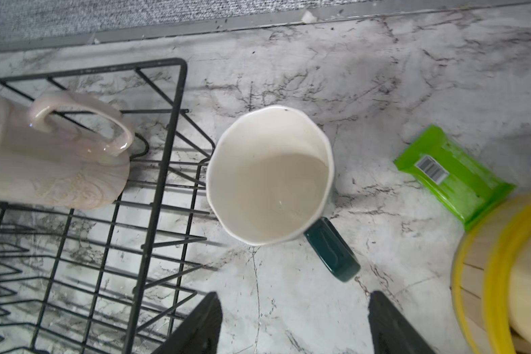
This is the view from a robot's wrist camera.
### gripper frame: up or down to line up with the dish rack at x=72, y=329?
Down

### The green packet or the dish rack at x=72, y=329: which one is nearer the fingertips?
The green packet

